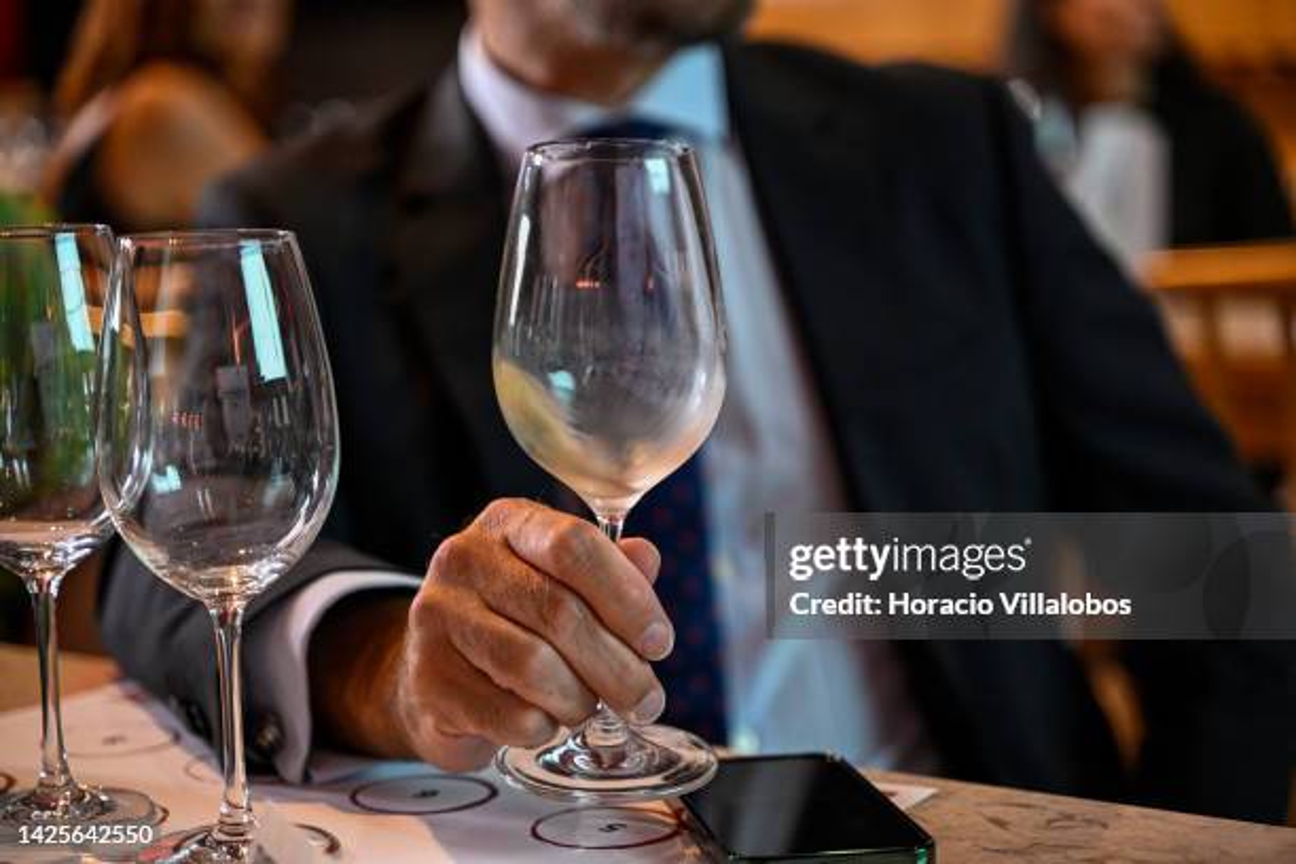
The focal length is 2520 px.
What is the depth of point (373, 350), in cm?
119.9
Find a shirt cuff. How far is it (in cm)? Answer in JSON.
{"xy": [291, 657], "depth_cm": 93.9}
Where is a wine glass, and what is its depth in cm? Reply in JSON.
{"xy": [613, 388], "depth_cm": 82.0}
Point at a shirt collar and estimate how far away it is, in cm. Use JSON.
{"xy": [566, 117], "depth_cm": 125.6}
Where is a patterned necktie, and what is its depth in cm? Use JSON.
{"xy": [680, 562], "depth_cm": 116.8}
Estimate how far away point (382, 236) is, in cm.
123.2
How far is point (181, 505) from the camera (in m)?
0.782
